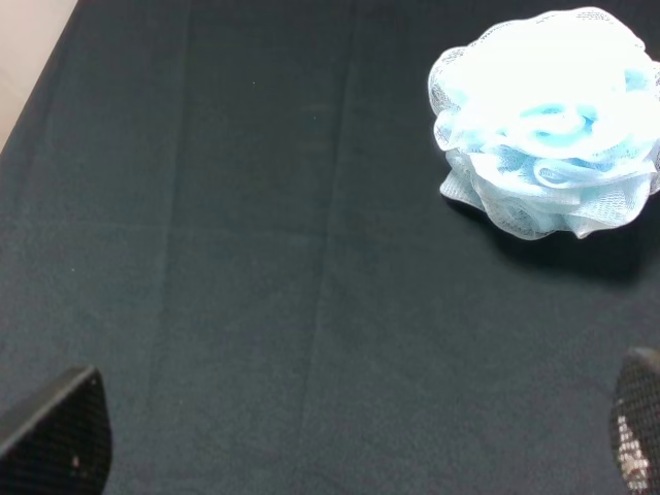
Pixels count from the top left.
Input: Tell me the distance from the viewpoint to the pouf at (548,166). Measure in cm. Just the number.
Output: 34.3
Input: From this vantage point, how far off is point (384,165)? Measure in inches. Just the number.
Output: 17.1
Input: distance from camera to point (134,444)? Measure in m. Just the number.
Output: 0.335
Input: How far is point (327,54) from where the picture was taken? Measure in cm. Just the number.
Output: 49.0
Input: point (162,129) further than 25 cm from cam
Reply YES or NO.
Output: YES
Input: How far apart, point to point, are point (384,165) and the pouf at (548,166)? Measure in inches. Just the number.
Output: 4.8
